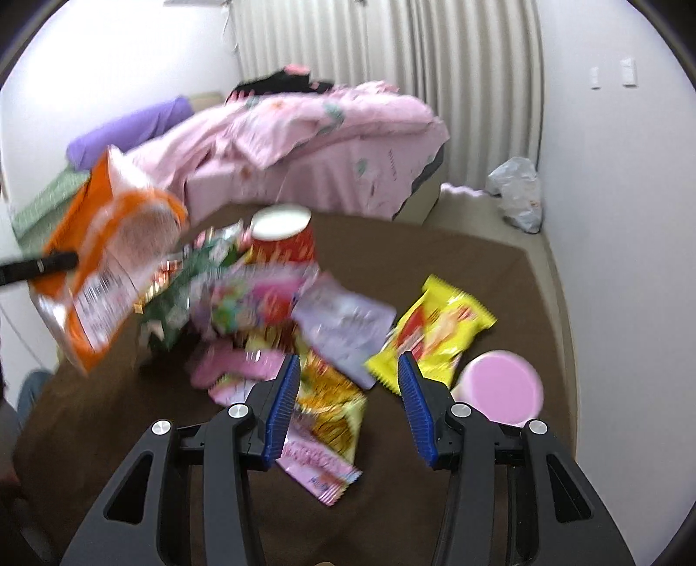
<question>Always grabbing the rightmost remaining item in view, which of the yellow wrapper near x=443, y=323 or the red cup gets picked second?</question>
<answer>The red cup</answer>
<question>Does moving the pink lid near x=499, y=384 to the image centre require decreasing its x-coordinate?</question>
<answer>Yes</answer>
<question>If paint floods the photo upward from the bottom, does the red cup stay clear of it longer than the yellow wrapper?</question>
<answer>Yes</answer>
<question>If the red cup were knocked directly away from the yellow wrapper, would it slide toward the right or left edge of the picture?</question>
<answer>Left</answer>
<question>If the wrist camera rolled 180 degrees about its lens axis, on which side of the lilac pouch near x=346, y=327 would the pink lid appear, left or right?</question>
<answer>Left</answer>
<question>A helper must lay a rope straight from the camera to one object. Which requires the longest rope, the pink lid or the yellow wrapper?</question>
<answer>The yellow wrapper</answer>
